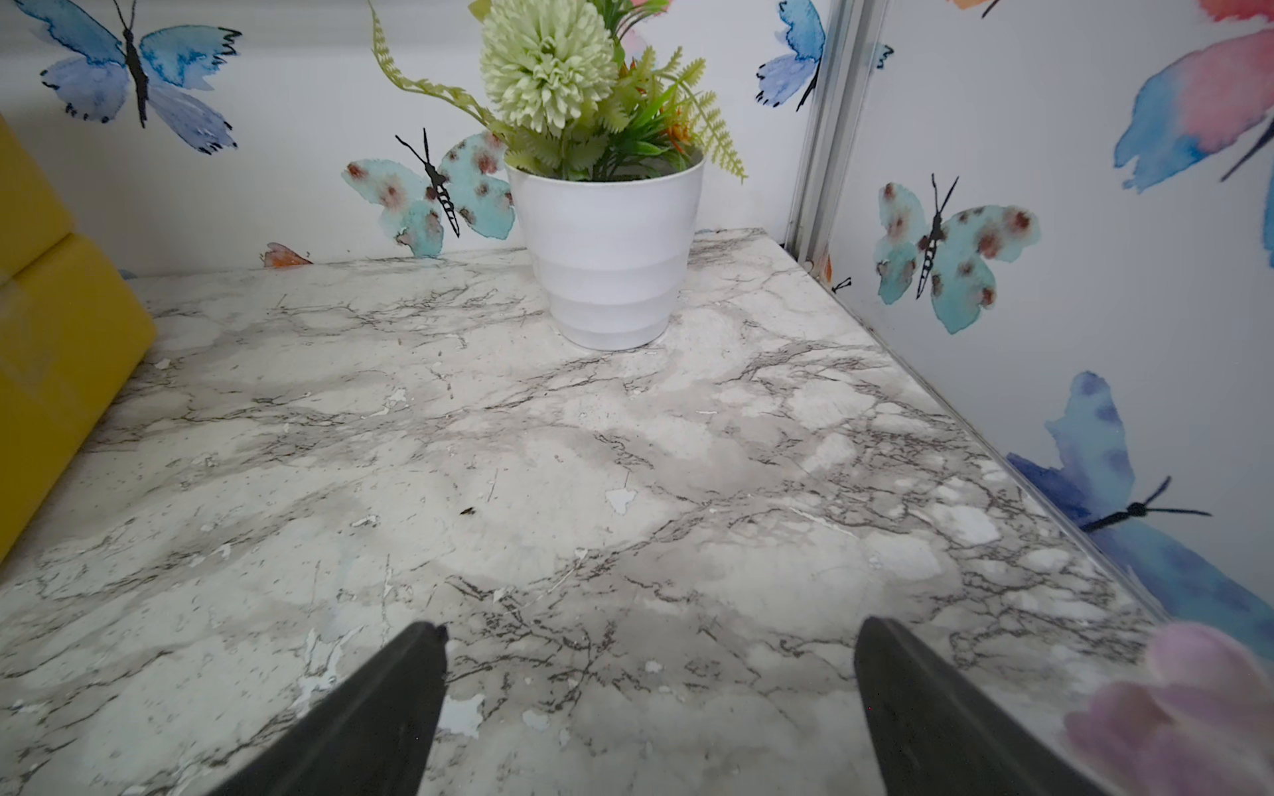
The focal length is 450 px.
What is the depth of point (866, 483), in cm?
24.1
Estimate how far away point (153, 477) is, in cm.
24.0
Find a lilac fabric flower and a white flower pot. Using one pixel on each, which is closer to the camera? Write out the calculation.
Lilac fabric flower: pixel (1156, 720), depth ≈ 8.3 cm
White flower pot: pixel (608, 236), depth ≈ 25.9 cm
Comparison: 8.3 < 25.9
Closer to the camera: lilac fabric flower
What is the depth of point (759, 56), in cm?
40.3
